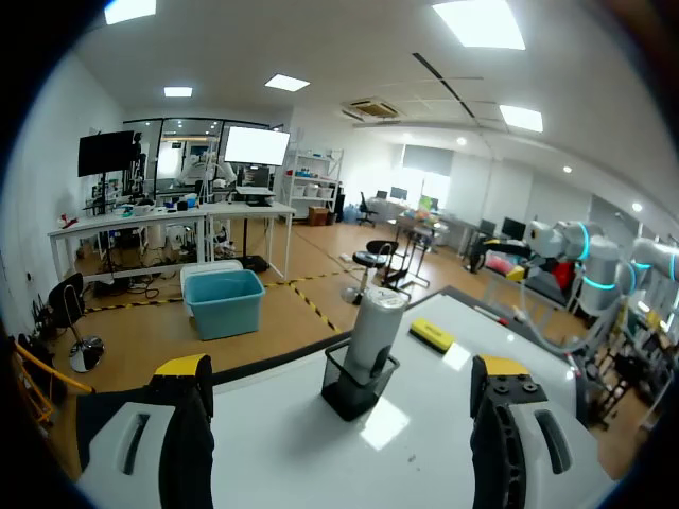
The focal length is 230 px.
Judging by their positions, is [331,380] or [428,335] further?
[428,335]

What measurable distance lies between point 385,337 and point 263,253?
2845 millimetres

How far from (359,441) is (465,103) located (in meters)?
3.645

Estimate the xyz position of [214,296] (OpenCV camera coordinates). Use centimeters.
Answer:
(-96.7, 25.3, 146.1)

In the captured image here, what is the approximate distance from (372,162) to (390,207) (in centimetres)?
132.3

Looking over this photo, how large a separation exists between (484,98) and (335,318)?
3182 millimetres

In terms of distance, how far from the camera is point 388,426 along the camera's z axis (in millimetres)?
267

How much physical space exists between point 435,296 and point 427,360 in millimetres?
345

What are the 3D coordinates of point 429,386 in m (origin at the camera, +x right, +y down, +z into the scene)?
(0.157, 0.231, 0.352)

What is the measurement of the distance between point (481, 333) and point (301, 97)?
449.3 cm

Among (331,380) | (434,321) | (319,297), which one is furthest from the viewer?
(319,297)

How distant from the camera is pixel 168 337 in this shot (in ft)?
3.686

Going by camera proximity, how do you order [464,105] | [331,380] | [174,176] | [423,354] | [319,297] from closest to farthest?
[331,380] → [423,354] → [319,297] → [464,105] → [174,176]

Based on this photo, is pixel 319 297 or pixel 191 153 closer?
pixel 319 297

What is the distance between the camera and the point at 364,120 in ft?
14.239

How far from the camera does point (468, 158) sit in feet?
13.416

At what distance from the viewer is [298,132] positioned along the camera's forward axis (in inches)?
163.87

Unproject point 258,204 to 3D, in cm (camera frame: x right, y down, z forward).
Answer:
(-81.0, -54.6, 194.8)

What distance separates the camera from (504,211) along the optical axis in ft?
12.340

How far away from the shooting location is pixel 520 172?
10.860 feet

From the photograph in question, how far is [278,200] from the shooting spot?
481.5 cm

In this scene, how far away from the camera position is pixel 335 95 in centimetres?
316.4
